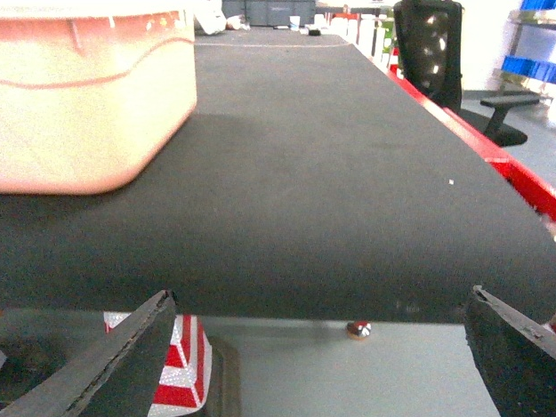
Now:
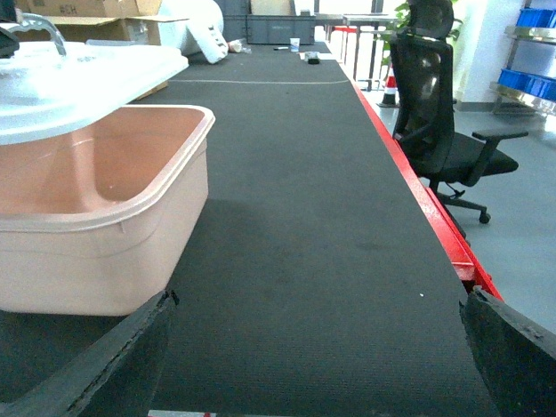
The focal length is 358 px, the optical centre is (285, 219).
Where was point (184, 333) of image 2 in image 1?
[158, 212]
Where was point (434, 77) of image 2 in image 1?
[441, 38]
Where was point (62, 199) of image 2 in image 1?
hidden
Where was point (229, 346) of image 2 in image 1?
[215, 223]
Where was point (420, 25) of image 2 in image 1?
out of view
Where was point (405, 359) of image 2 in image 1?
[438, 237]
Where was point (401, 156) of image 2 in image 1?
[412, 89]
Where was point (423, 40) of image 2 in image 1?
[429, 1]
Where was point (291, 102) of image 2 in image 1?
[291, 56]
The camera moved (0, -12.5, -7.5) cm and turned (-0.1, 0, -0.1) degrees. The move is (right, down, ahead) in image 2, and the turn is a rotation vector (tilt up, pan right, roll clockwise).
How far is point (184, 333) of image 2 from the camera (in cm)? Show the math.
Same point in image 1: (158, 212)
Lens distortion: small
Without the rotation = (158, 212) rotated by (0.1, 0, 0.1) degrees = (158, 211)
Parallax in y = 211 - 333 = -122 px
Pixels from centre = 211 - 219 = -8 px
Depth = (focal length * move down - pixels from centre * move ahead) / parallax = (358 * (-12.5) - (-8) * (-7.5)) / (-122) = (-4475 - 60) / (-122) = -4535 / (-122) = 37.2 cm
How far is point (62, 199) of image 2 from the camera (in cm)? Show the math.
Same point in image 1: hidden, so can't triangulate
Estimated depth: about 51.3 cm
